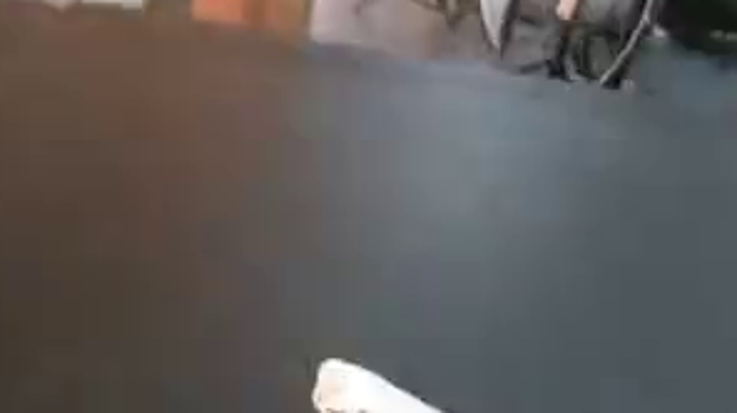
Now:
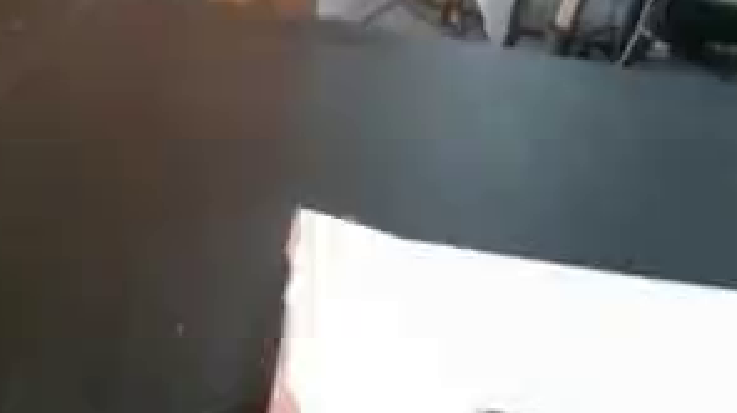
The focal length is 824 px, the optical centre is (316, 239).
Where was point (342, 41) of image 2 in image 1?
[346, 70]
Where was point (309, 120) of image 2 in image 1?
[311, 179]
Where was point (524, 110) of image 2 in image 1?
[553, 160]
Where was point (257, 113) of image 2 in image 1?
[250, 170]
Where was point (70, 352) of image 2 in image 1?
out of view
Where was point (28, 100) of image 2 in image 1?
out of view
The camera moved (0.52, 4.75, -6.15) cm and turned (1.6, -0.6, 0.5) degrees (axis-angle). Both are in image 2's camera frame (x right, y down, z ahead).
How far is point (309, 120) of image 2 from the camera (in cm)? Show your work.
In image 1: (311, 179)
Lens distortion: small
Without the rotation = (311, 179) rotated by (-1.6, 0.6, -0.5) degrees = (319, 202)
Shift in y = 202 - 120 = 82 px
Pixels from centre = 202 - 239 = -37 px
Depth = (focal length × move down - pixels from centre × move ahead) / shift = (824 × 4.75 - (-37) × (-6.15)) / 82 = (3914 - 227.55) / 82 = 3686.45 / 82 = 45.0 cm
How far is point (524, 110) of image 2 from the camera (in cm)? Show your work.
In image 1: (553, 160)
Lens distortion: small
Without the rotation = (553, 160) rotated by (-1.6, 0.6, -0.5) degrees = (561, 181)
Shift in y = 181 - 110 = 71 px
Pixels from centre = 181 - 239 = -58 px
Depth = (focal length × move down - pixels from centre × move ahead) / shift = (824 × 4.75 - (-58) × (-6.15)) / 71 = (3914 - 356.7) / 71 = 3557.3 / 71 = 50.1 cm
